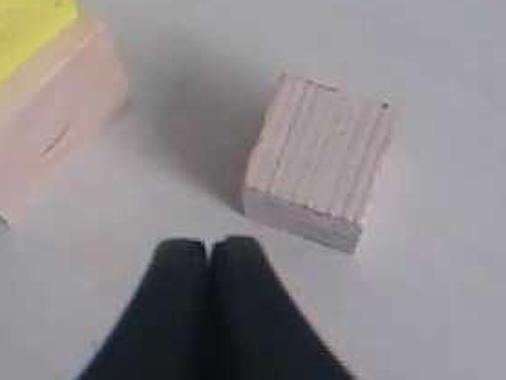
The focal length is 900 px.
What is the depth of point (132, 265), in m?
0.386
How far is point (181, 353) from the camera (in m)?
0.087
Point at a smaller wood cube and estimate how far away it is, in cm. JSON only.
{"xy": [320, 161], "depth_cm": 34.6}
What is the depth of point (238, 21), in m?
0.433
